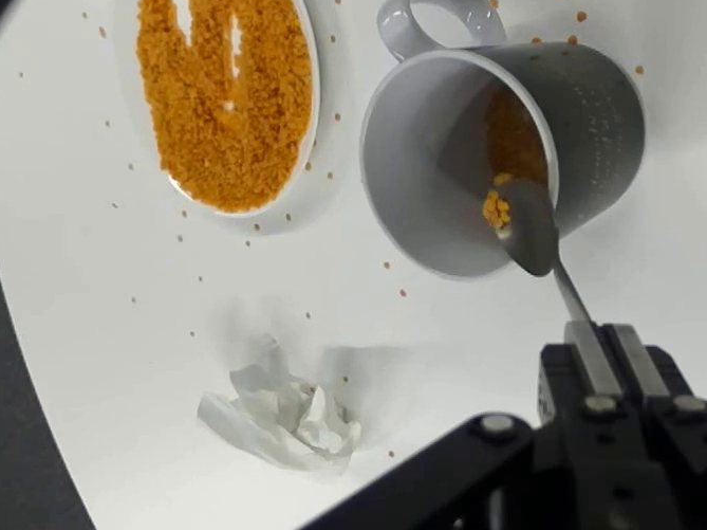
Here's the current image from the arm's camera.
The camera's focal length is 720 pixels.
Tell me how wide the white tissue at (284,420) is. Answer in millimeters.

64 mm

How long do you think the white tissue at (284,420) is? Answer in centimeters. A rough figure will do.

9 cm

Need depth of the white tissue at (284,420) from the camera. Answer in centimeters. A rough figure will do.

51 cm

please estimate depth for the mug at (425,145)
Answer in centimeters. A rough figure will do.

32 cm

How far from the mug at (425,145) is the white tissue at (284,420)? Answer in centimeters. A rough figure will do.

27 cm

